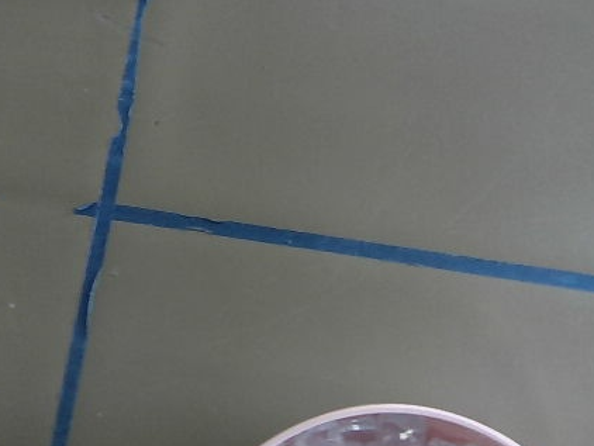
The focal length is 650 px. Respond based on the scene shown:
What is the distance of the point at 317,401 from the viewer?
0.39 meters

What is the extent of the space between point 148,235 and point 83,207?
44 millimetres

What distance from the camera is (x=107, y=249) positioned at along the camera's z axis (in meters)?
0.40

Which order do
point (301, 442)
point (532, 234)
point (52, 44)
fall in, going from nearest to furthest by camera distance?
1. point (301, 442)
2. point (532, 234)
3. point (52, 44)

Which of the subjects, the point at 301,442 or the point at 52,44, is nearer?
the point at 301,442

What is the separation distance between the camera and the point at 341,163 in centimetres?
39.7

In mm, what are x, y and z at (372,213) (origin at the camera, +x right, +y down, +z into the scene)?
(46, -6, 395)

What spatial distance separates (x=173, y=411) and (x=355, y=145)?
0.638 ft

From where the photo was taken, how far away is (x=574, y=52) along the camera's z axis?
15.44 inches

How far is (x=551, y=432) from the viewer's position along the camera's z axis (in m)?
0.38

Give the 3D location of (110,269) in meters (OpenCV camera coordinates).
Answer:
(-0.114, 0.028, 0.403)

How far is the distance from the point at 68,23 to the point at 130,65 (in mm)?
49

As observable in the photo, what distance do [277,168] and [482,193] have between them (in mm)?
125

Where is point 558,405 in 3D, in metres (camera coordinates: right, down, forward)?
(0.154, 0.108, 0.381)

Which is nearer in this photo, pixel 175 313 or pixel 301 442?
pixel 301 442

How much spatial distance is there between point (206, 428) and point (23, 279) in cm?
14.4

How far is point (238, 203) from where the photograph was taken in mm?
400

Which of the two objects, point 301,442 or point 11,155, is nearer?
point 301,442

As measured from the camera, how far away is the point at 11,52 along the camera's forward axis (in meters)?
0.41

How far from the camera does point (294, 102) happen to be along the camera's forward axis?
0.40 meters

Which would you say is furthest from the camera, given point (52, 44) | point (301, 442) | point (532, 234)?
point (52, 44)

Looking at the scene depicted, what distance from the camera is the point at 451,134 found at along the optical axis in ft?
1.29

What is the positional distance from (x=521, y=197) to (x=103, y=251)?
0.26 m
